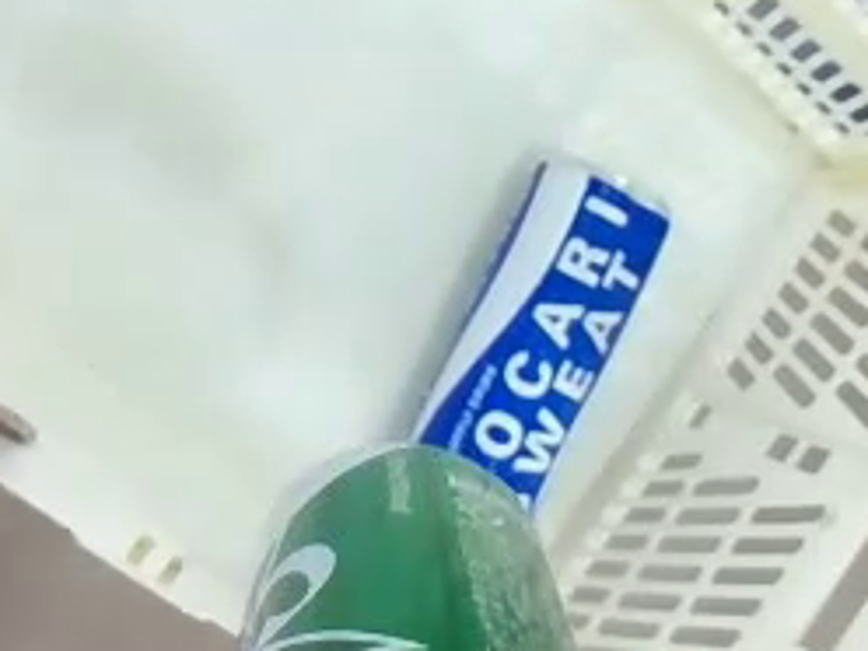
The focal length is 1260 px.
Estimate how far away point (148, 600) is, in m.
0.445
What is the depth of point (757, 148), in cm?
46.7
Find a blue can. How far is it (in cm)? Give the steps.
Pixel: (544, 337)
Endpoints: (479, 300), (612, 363)
Span in pixels = √((612 − 479)² + (363 − 300)²) = 147 px
Actual span ≈ 5.2 cm
Depth = focal length × actual span / span in pixels = 1260 × 5.2 / 147 = 44.6 cm
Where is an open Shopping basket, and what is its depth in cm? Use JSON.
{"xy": [110, 47], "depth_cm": 39.7}
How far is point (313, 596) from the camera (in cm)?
15.6
